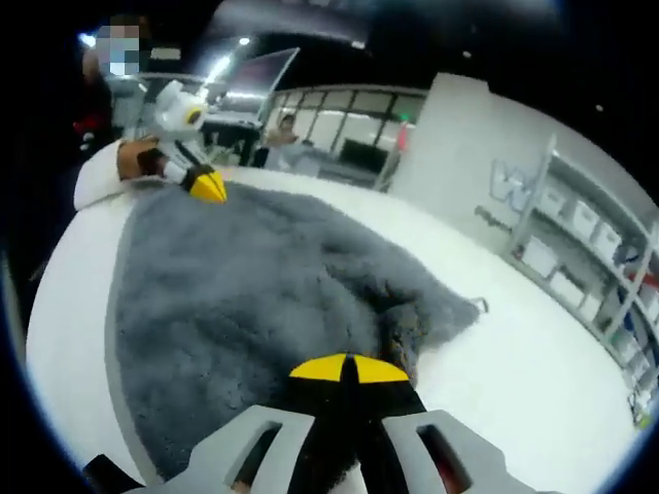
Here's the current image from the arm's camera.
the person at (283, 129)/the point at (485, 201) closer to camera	point at (485, 201)
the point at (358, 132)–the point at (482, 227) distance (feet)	9.5
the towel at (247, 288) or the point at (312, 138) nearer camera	towel at (247, 288)
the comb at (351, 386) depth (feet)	comb not visible
